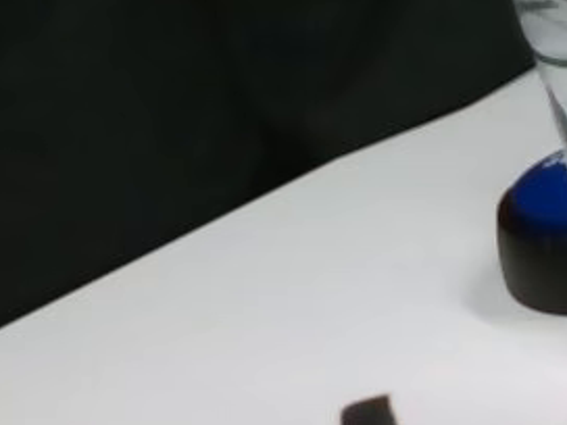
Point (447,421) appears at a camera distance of 39.6 centimetres.
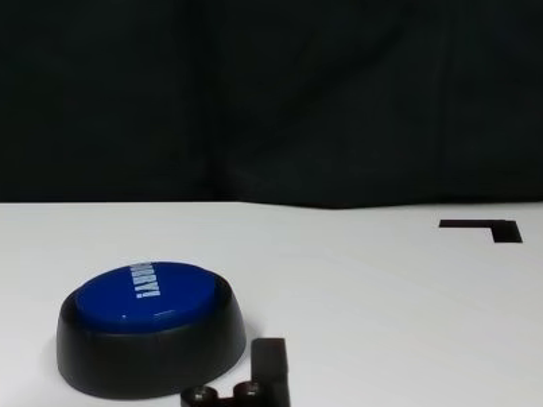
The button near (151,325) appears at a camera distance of 34.1 centimetres.
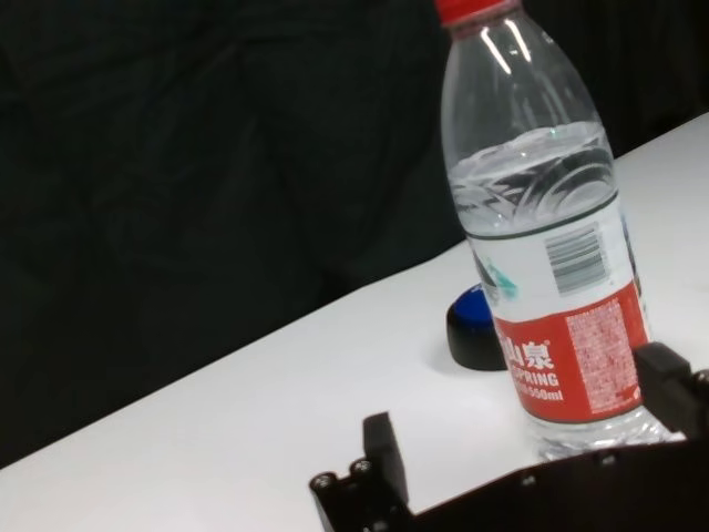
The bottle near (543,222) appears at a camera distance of 25.6 centimetres.
